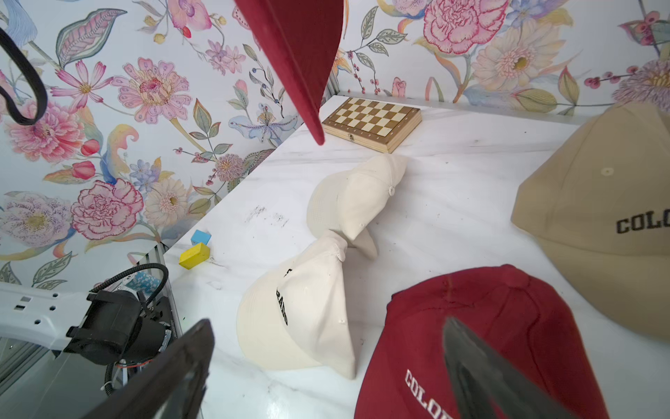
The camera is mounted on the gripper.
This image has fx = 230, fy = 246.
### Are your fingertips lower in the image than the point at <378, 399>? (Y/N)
N

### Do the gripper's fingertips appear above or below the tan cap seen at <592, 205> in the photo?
Below

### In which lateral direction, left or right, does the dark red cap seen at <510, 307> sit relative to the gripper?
Right

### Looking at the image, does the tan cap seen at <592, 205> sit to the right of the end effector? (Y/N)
Y

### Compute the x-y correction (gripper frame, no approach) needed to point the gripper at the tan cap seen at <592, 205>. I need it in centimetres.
28.2 cm right and 2.9 cm down

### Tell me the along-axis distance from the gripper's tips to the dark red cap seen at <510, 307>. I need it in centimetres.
6.0 cm

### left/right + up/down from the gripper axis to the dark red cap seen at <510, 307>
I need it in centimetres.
13.4 cm right and 5.5 cm down

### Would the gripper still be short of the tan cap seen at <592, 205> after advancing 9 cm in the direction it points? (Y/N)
Y

